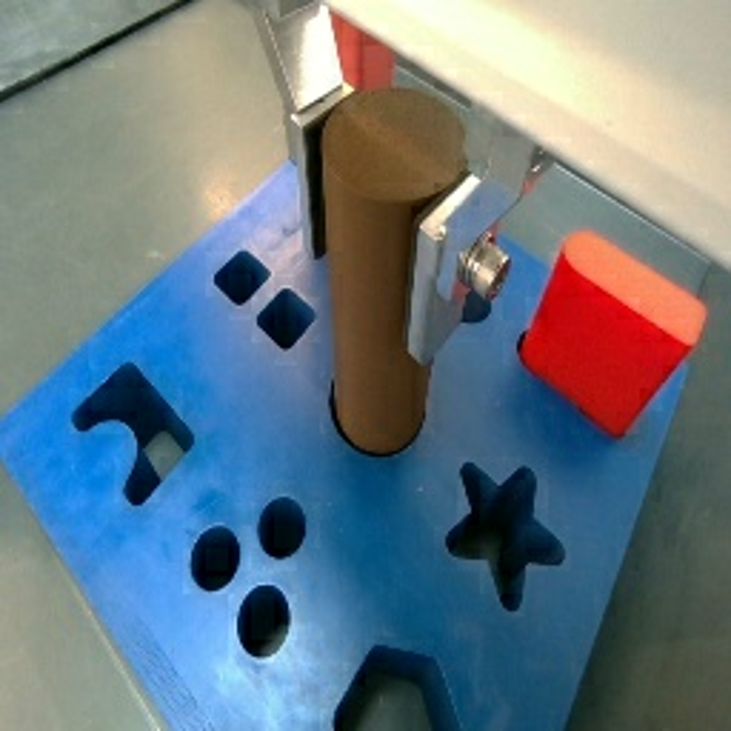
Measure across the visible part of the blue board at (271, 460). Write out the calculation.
Real size ≈ 24.7 cm
Edge pixels: (46, 382), (612, 579)
Size in the image = √((612 - 46)² + (579 - 382)²) = 599 px
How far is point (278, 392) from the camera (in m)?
0.201
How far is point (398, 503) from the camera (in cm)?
18.0
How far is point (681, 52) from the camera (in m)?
0.057
